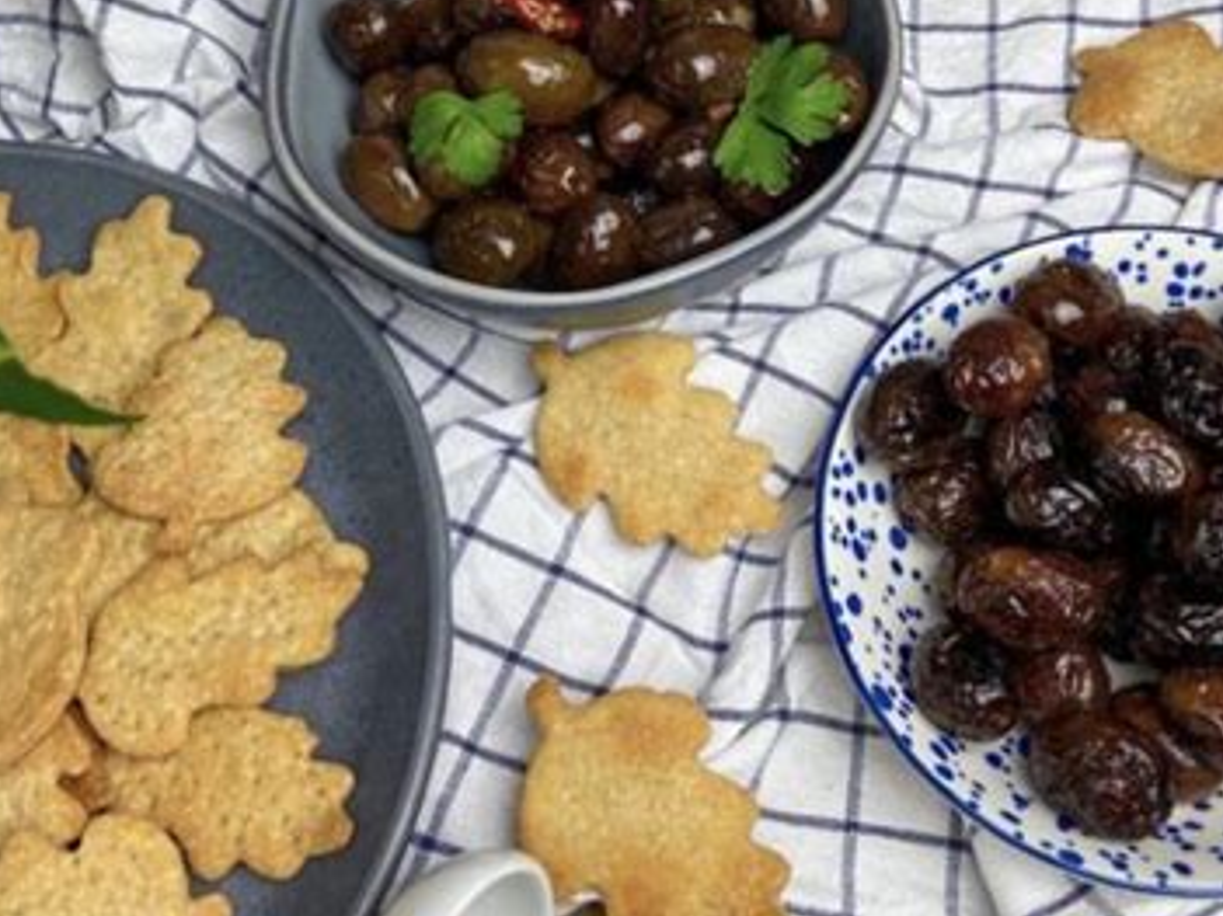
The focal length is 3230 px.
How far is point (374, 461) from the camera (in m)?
0.60
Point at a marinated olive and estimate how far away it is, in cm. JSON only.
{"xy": [1099, 774], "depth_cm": 54.9}
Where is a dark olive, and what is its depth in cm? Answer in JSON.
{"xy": [1036, 597], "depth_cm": 55.9}
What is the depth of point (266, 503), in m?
0.60
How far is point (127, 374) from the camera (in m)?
0.61
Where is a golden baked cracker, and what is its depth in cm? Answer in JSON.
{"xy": [653, 830], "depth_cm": 57.6}
